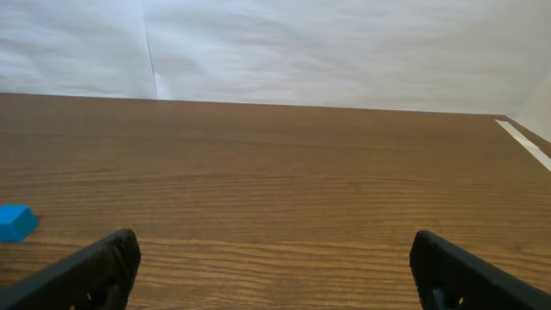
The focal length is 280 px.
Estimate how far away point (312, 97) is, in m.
0.629
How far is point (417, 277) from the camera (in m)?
0.093
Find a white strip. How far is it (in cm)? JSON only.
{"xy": [530, 146], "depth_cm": 54.4}
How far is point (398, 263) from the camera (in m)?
0.302
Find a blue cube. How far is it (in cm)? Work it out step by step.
Pixel: (18, 220)
Edges: (18, 205), (18, 241)
Size in the image = 241 - 205 = 36 px
Actual size: about 3.8 cm
Depth = focal length * actual size / size in the image = 280 * 3.8 / 36 = 29.6 cm
